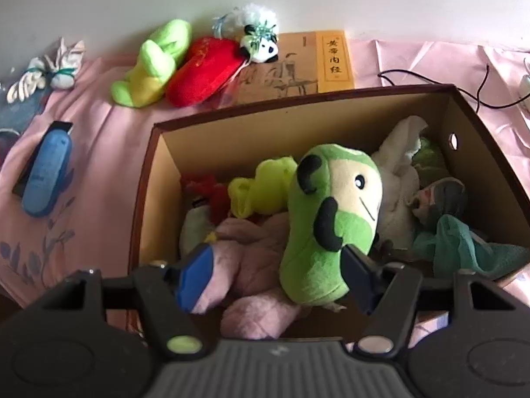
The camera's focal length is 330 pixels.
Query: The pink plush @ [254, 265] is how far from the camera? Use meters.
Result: 0.232
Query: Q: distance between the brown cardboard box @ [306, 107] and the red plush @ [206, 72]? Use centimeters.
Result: 22.7
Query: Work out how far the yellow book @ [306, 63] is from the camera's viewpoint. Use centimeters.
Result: 50.8
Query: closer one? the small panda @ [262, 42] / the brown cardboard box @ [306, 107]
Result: brown cardboard box
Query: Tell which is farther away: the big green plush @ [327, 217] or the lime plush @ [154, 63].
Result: lime plush
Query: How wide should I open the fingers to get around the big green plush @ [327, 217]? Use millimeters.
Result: 62
